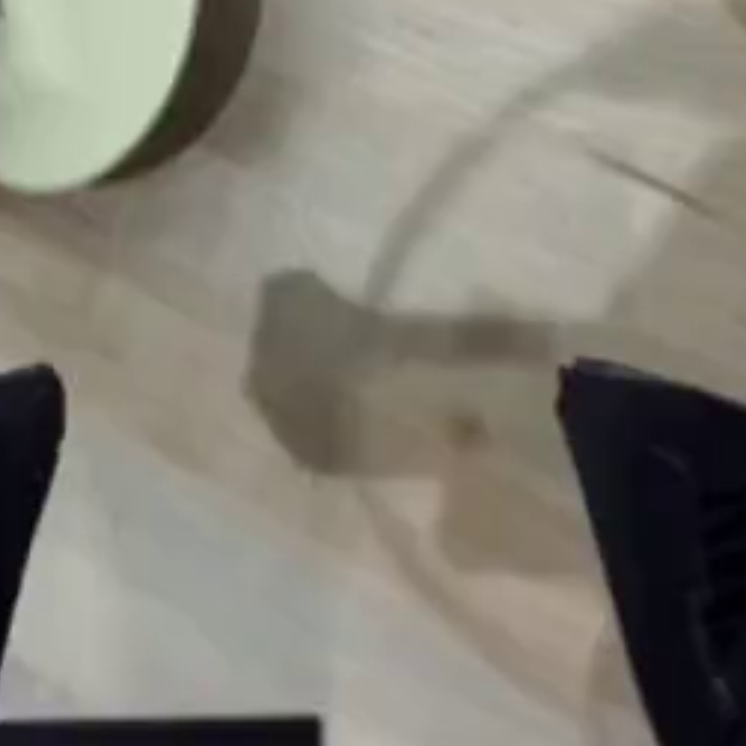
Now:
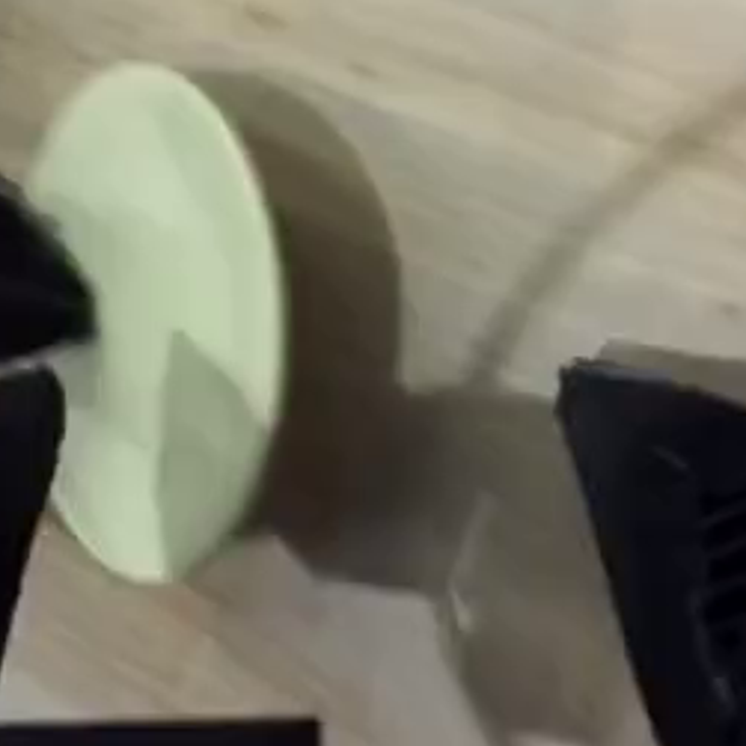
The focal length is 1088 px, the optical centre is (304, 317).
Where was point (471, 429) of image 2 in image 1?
[342, 90]
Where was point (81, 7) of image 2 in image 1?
out of view
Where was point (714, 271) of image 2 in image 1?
out of view
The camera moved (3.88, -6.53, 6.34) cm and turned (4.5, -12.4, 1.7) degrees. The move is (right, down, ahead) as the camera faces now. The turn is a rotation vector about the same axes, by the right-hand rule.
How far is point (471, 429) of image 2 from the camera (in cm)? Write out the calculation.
Match in image 1: (342, 90)
Lens distortion: small
Corrected for the turn = (342, 90) rotated by (-4.5, 12.4, -1.7) degrees = (576, 168)
Disparity in y = 168 - 429 = -261 px
Pixels from centre = 168 - 317 = -149 px
Depth = (focal length * move down - pixels from centre * move ahead) / disparity = (1088 * (-6.53) - (-149) * 6.34) / (-261) = (-7104.64 - (-944.66)) / (-261) = -6159.98 / (-261) = 23.6 cm
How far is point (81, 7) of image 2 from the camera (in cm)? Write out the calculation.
Match in image 1: out of view, so can't triangulate
Depth ~ 27.6 cm
